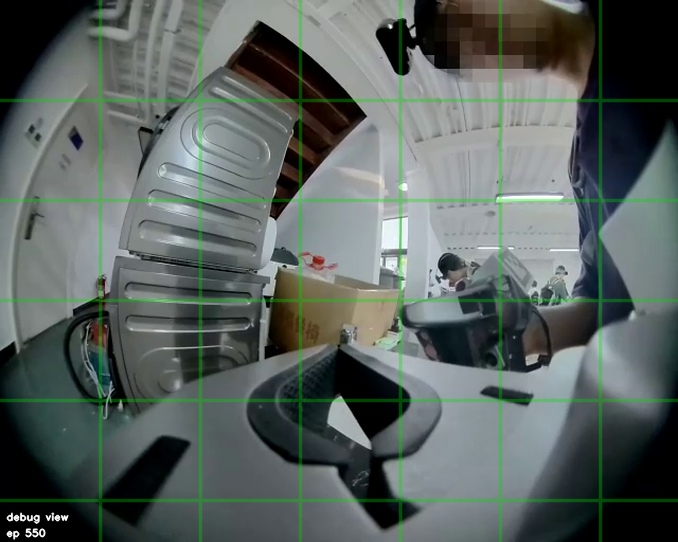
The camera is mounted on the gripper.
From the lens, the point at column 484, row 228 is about 3.18 meters away.
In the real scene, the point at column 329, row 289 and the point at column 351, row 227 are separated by 0.83 meters, point to point.
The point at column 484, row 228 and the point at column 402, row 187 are 2.92 meters apart.
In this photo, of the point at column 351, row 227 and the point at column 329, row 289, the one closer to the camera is the point at column 329, row 289.
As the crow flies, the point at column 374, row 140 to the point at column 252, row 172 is 1.34 meters.
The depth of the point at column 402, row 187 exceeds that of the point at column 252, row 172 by 1.73 meters.
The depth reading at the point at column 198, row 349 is 0.39 meters.
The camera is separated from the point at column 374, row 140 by 1.28 meters.
